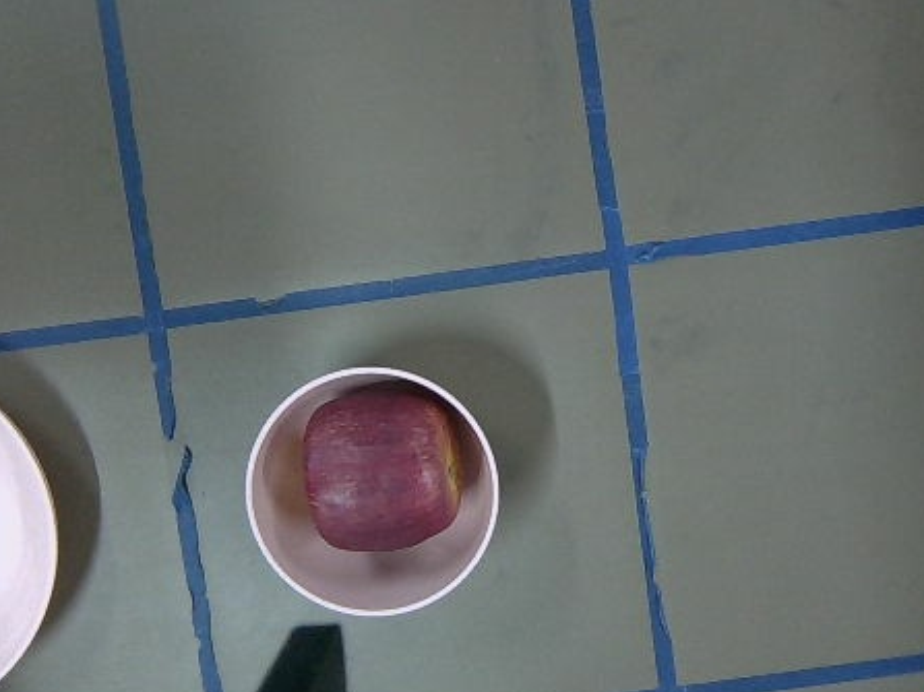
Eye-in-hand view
For the apple, the width is 73 mm.
The estimated distance from the bowl located at <364, 583> to the apple located at <383, 478> is 70 mm.
